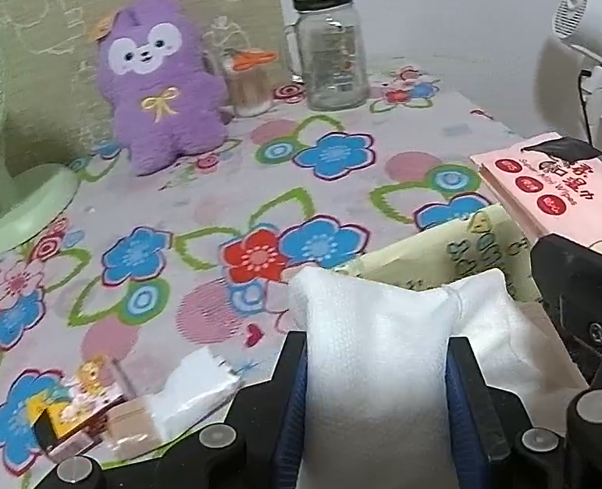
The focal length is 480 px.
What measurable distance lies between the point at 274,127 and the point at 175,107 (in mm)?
121

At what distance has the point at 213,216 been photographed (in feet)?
1.463

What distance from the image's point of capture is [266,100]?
1.991 feet

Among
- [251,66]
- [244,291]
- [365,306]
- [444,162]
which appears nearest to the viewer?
[365,306]

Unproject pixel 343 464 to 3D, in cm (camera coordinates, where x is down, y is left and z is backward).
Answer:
(4.7, -0.8, -9.5)

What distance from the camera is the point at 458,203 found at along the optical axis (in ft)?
1.258

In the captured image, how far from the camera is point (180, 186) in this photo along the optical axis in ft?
1.658

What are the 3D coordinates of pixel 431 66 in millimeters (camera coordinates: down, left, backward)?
(-285, -204, -714)

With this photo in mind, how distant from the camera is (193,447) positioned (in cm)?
7.7

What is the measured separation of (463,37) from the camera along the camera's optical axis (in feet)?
2.281

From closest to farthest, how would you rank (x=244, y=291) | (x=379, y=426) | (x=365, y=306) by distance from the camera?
(x=379, y=426) < (x=365, y=306) < (x=244, y=291)

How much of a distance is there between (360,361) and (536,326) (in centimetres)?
4.9

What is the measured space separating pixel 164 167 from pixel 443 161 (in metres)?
0.317

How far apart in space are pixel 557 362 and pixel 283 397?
68mm

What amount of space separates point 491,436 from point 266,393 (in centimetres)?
4.4

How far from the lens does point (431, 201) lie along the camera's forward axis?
1.292 feet

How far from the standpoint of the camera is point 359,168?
1.494 feet

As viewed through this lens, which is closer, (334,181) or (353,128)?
(334,181)

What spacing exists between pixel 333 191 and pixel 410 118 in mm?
151

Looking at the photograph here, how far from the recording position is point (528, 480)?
0.212ft

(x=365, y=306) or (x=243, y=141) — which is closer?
(x=365, y=306)

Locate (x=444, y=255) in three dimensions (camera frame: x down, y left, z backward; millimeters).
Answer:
(5, -67, -218)

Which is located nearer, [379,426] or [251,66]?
[379,426]
